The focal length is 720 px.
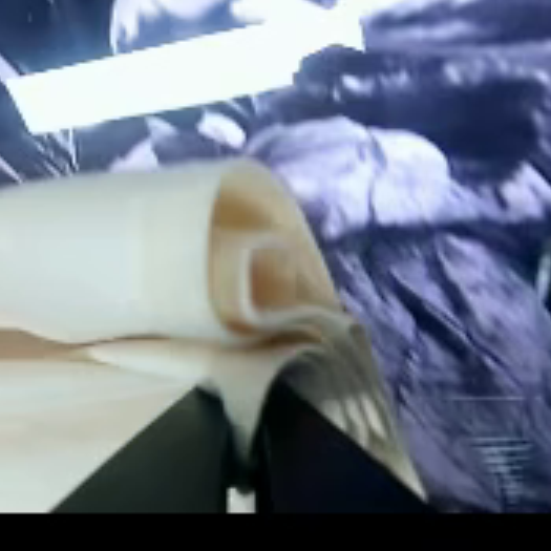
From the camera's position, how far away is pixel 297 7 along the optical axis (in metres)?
0.15

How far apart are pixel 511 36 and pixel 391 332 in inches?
2.93

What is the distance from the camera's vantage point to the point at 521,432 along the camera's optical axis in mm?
184

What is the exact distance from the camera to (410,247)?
169 mm

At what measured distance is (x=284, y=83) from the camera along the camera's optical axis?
0.522ft

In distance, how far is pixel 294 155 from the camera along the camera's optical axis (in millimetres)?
167

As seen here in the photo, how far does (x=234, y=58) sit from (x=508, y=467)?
0.12 meters

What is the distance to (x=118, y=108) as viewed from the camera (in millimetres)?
176

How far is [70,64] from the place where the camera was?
17.5 centimetres

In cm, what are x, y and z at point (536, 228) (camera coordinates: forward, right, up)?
(15.7, 5.5, 1.0)

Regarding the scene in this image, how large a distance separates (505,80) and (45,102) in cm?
11.0

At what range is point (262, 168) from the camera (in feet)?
0.56

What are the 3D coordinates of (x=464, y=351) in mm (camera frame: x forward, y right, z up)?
(178, 46, -18)

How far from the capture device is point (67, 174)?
193mm

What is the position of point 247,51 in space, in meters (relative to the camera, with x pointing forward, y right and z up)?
(0.158, -0.006, 0.049)

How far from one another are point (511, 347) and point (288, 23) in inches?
3.53

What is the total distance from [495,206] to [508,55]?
0.03 metres

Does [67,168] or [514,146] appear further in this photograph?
[67,168]

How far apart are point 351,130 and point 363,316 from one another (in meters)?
0.05

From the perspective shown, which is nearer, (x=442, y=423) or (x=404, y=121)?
(x=404, y=121)

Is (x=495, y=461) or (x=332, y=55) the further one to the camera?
(x=495, y=461)
